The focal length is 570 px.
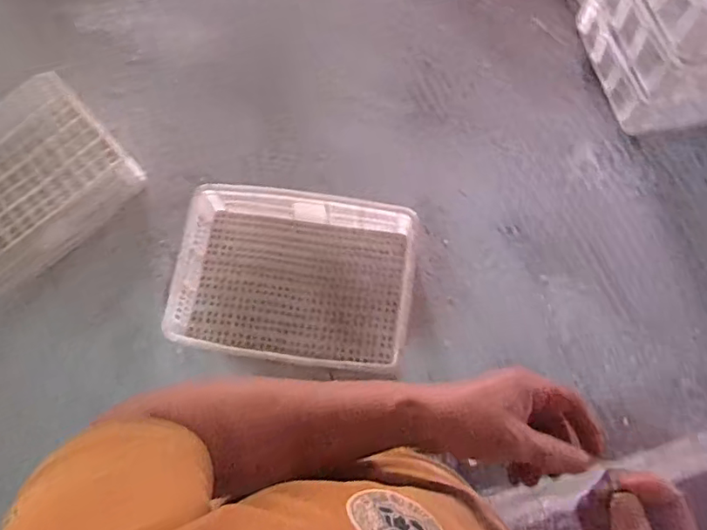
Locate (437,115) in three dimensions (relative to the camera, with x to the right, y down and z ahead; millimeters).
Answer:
(239, -427, 1622)

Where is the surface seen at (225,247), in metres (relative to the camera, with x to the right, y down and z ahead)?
(-0.339, -0.047, 1.494)

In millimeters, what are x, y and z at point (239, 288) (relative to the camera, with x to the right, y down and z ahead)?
(-298, 60, 1475)

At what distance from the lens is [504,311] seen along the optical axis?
146.2cm

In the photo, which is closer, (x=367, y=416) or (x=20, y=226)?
(x=367, y=416)

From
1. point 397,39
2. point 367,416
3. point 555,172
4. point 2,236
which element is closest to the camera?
point 367,416

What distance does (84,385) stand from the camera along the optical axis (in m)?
1.486

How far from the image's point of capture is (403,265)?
1.456 m

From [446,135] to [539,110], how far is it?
28.7 centimetres

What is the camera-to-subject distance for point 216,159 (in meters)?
1.569

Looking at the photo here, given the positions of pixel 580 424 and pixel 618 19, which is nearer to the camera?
pixel 580 424

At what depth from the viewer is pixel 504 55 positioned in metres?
1.749

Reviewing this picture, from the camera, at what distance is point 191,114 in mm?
1643

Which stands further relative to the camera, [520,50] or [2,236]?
[520,50]

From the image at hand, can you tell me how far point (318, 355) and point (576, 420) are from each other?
1.047 meters

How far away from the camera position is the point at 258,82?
1672 mm

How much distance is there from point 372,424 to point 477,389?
0.259 ft

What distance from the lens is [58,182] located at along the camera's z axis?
1.446 meters

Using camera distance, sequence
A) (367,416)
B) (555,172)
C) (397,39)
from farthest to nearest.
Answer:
(397,39)
(555,172)
(367,416)

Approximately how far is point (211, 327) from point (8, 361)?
0.533 metres

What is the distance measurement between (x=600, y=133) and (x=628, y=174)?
13.8 cm

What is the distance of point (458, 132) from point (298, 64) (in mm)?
506

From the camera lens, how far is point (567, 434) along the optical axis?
430 millimetres
